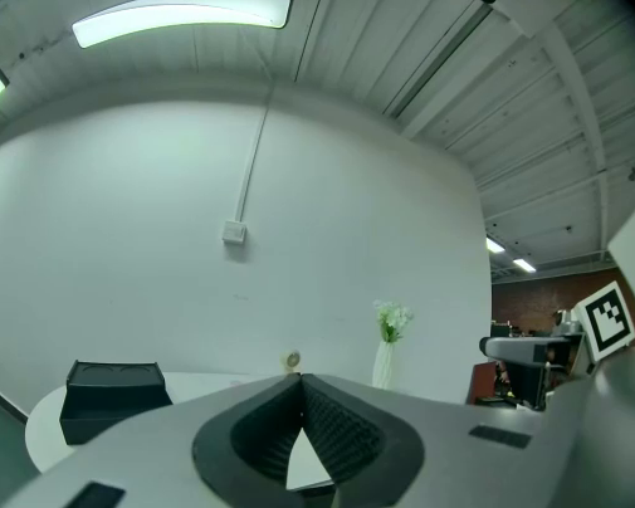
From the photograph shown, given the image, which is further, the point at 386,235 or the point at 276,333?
the point at 386,235

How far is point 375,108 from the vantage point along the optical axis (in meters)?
1.314

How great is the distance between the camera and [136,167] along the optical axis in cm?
69.1

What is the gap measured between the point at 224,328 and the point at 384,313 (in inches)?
23.48

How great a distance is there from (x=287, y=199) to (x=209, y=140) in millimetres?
538

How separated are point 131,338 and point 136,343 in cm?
3.2

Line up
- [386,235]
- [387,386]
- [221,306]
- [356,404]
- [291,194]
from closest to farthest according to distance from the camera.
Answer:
[356,404] < [387,386] < [221,306] < [291,194] < [386,235]

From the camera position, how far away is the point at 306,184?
0.932 metres

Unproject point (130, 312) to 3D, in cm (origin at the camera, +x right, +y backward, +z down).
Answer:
(-77.2, -54.6, 22.1)

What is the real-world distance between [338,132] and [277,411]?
133.8 cm

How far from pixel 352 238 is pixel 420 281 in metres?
0.484

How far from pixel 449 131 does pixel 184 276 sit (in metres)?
2.189

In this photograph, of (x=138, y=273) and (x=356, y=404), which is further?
(x=138, y=273)

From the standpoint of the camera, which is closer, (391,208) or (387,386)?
(387,386)

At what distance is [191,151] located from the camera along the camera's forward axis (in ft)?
2.616

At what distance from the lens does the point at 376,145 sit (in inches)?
46.56

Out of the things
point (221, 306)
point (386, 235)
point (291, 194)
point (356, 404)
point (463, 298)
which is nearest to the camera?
point (356, 404)

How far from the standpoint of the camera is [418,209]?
115.3 cm

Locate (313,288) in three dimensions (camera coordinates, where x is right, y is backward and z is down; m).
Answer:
(-0.015, -0.814, 0.150)

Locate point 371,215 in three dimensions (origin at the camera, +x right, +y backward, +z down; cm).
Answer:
(28.9, -101.0, -20.8)

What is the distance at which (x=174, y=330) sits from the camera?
1.943ft

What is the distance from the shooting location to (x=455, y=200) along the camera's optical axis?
1.347 m

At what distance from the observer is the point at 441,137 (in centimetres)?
146.4
